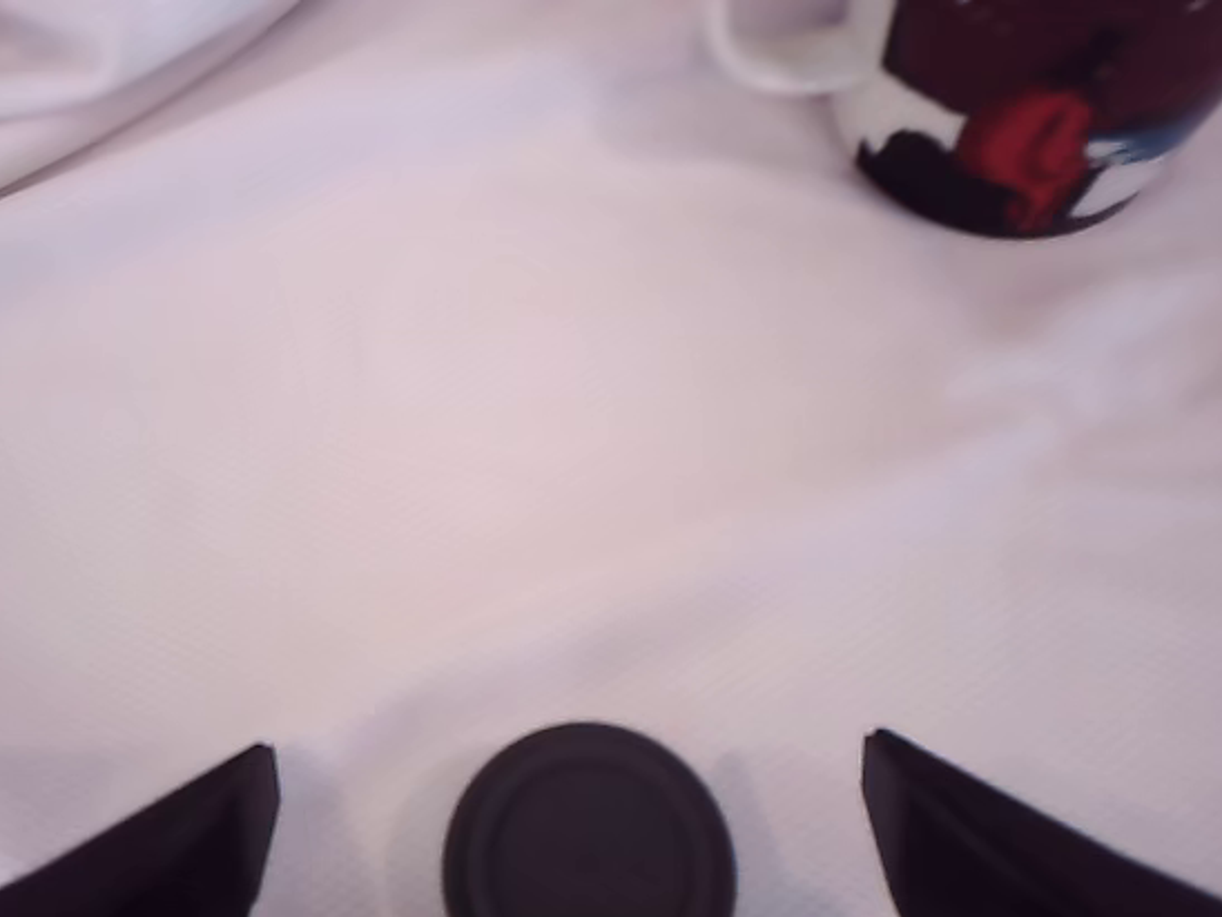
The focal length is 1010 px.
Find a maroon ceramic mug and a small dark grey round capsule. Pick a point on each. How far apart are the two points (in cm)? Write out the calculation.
Maroon ceramic mug: at (1011, 126), depth ≈ 18.0 cm
Small dark grey round capsule: at (587, 873), depth ≈ 11.7 cm
Offset across the image ≈ 13.7 cm
Depth offset = 18.0 - 11.7 = 6.3 cm
Straight-line distance = √(offset across the image² + depth offset²) = √(13.7² + 6.3²) = 15.1 cm
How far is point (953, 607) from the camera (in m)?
0.169
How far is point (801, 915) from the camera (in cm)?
15.0
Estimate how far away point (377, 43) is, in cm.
21.9
